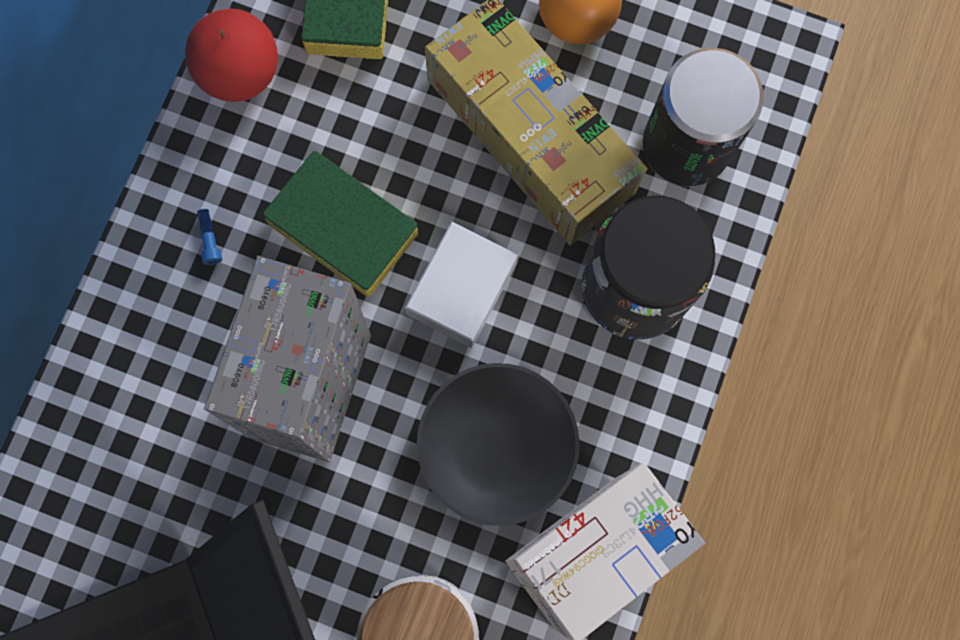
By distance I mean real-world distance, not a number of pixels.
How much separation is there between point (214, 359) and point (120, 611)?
201 millimetres

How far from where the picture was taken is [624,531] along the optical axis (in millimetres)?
740

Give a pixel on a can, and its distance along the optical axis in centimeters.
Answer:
(702, 116), 86.0 centimeters

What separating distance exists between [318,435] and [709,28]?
48.0cm

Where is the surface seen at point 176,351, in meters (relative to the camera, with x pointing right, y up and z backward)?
(-0.239, -0.025, -0.930)

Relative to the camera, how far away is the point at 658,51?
3.244 feet

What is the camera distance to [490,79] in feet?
2.993

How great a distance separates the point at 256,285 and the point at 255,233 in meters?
0.198

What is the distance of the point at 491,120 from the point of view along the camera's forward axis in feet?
2.970

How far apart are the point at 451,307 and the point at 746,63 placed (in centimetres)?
28.5

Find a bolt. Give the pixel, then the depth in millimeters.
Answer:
(208, 239), 936 millimeters

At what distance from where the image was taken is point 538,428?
0.917 metres

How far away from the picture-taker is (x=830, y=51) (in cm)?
99.1

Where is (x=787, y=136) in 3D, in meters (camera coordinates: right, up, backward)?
(0.254, 0.152, -0.975)

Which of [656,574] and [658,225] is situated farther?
[658,225]

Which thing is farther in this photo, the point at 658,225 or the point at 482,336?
the point at 482,336

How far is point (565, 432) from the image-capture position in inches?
35.58

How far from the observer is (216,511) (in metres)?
0.905
